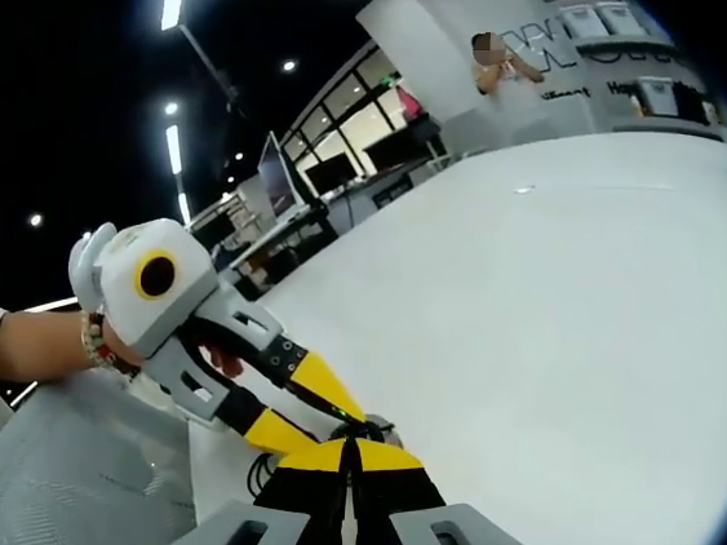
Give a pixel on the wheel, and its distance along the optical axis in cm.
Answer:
(381,429), 12.6 cm

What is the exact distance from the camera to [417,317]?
23.8 centimetres

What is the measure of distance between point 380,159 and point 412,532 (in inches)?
139.08

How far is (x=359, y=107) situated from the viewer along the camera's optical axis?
3.431 meters

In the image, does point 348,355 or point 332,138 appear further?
point 332,138

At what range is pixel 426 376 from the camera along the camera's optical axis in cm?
17.0

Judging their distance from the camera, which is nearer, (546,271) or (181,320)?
(181,320)

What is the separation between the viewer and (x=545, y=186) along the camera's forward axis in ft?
1.199

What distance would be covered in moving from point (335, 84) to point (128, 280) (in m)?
4.142

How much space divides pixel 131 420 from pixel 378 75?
3.868 m

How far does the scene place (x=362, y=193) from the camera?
2.111 metres

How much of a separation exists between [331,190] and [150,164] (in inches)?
90.38

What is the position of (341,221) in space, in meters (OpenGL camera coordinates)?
(-0.168, 0.399, -2.099)

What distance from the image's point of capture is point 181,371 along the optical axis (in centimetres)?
12.4

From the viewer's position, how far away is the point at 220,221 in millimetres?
3149

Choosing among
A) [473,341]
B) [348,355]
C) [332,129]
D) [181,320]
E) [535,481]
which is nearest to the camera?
[535,481]

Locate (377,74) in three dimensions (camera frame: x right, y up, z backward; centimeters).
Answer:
(21.8, 260.1, -287.1)

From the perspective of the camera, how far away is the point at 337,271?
468 millimetres
